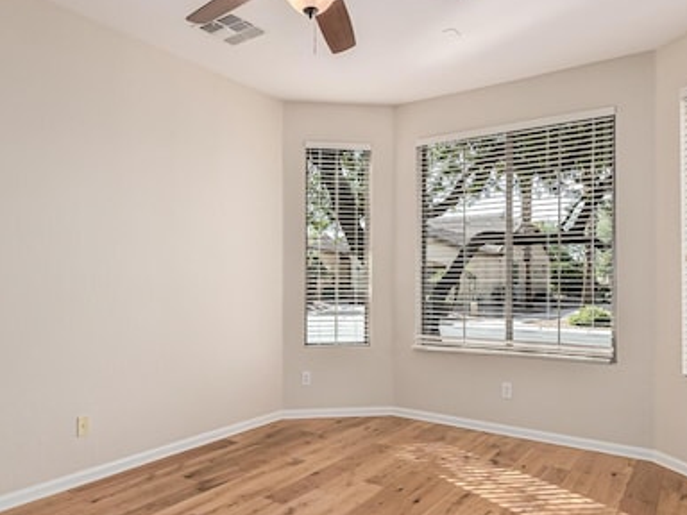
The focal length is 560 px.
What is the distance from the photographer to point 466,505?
3.08 meters

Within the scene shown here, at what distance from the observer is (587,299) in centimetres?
422

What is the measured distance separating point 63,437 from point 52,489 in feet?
0.95

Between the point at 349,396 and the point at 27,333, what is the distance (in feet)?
9.13

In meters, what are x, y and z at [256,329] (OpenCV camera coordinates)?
(-0.73, 0.61, 4.63)

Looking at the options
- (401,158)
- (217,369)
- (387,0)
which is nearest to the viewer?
(387,0)

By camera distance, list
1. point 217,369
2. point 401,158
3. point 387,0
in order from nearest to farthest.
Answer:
point 387,0 → point 217,369 → point 401,158

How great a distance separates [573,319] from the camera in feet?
14.0

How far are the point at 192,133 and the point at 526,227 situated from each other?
8.66 ft

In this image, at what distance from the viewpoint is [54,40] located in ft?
10.5

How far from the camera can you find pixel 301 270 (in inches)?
194

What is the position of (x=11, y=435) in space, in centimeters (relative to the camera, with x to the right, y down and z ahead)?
(-180, 97, 291)

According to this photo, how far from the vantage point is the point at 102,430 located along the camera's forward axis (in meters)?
3.38

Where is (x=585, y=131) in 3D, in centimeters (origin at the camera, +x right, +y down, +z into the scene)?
(176, -92, 427)

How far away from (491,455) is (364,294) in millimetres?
1726

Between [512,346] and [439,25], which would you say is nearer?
[439,25]

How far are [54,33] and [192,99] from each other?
3.48 ft

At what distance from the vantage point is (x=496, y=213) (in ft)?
15.1

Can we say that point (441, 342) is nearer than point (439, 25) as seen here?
No

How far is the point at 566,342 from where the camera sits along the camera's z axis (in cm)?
429

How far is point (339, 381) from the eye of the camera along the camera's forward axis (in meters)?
4.95

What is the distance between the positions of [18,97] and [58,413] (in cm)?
180

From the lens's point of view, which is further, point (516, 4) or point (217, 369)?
point (217, 369)
